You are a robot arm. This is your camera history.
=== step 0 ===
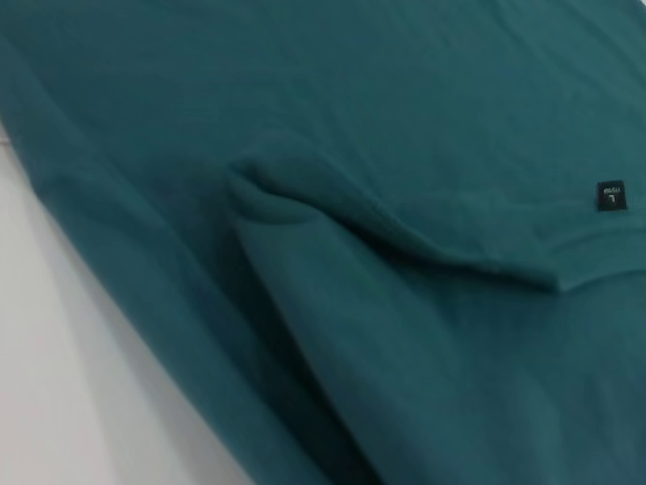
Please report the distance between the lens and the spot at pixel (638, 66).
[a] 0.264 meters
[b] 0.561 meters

[b] 0.561 meters

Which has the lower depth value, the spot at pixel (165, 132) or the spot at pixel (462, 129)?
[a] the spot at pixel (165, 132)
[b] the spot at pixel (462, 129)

[a] the spot at pixel (165, 132)

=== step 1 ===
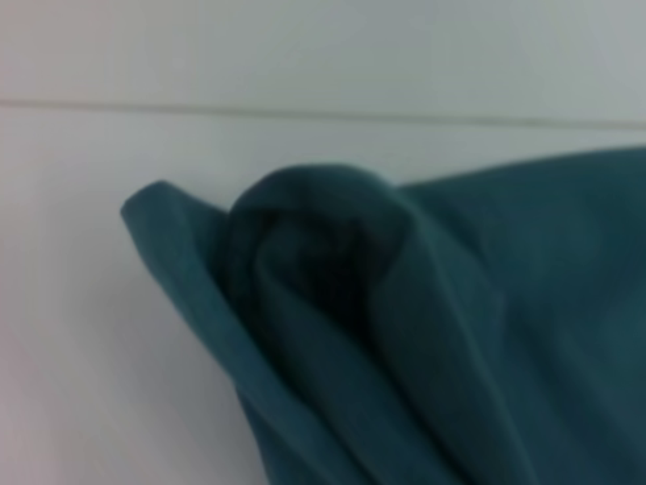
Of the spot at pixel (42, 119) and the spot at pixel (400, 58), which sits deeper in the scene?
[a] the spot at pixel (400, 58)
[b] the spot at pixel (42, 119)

[a] the spot at pixel (400, 58)

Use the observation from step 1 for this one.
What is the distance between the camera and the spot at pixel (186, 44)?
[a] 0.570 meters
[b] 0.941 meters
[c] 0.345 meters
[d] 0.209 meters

[c] 0.345 meters

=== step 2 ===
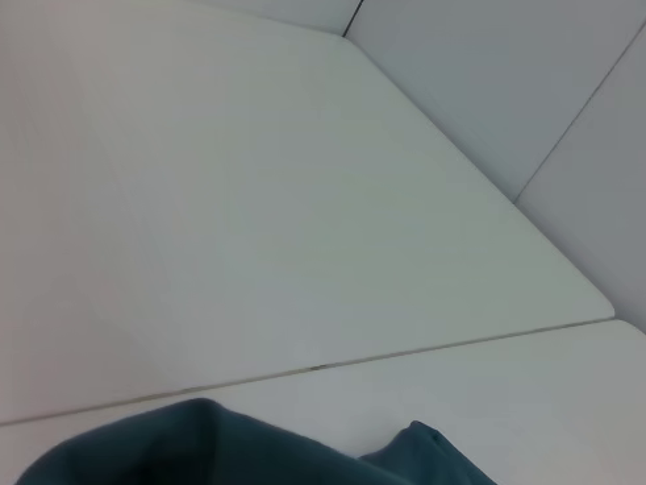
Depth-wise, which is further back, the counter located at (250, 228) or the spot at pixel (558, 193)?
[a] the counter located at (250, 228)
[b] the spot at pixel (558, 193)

[b] the spot at pixel (558, 193)

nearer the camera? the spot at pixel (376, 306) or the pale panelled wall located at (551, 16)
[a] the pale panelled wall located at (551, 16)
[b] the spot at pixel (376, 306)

[b] the spot at pixel (376, 306)

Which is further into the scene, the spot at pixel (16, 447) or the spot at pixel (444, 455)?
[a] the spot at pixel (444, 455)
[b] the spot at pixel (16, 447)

[a] the spot at pixel (444, 455)

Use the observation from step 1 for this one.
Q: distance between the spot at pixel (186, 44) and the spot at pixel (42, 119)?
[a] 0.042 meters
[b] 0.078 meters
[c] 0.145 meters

[b] 0.078 meters

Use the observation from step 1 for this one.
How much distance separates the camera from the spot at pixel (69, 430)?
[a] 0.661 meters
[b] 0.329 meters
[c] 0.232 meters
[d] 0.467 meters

[c] 0.232 meters

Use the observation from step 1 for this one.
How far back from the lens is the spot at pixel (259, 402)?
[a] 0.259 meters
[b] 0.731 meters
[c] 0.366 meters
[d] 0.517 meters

[a] 0.259 meters

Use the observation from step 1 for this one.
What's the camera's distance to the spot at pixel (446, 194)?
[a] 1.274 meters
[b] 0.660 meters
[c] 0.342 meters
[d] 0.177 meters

[c] 0.342 meters

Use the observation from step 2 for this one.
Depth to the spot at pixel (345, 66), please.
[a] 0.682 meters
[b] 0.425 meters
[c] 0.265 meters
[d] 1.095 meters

[d] 1.095 meters

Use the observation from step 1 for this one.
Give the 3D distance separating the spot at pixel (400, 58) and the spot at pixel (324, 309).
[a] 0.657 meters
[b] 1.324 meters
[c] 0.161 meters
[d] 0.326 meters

[c] 0.161 meters

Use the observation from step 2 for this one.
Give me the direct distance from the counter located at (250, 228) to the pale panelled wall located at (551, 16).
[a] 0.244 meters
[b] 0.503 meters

[b] 0.503 meters

